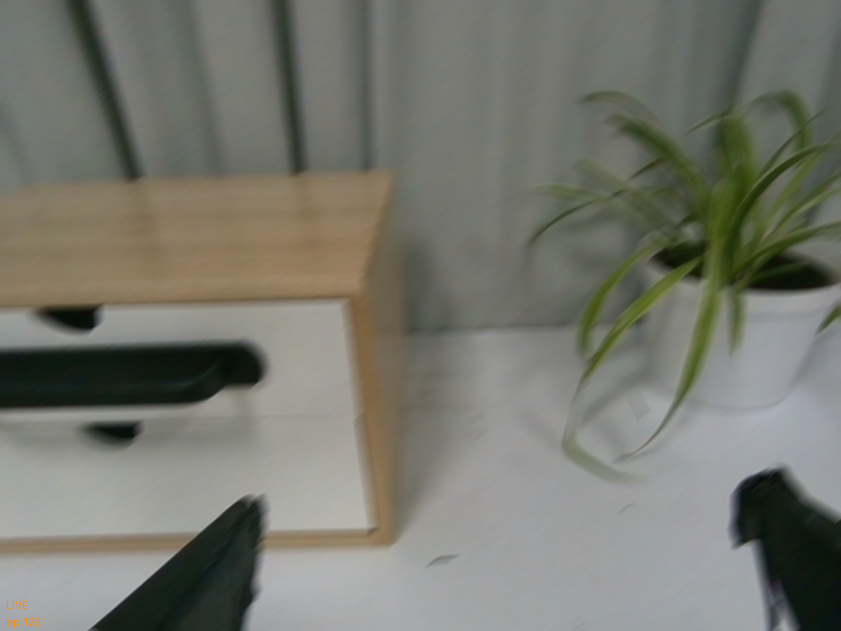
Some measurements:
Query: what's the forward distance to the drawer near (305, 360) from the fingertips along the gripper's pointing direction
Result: 8.9 inches
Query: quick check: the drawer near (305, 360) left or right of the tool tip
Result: left
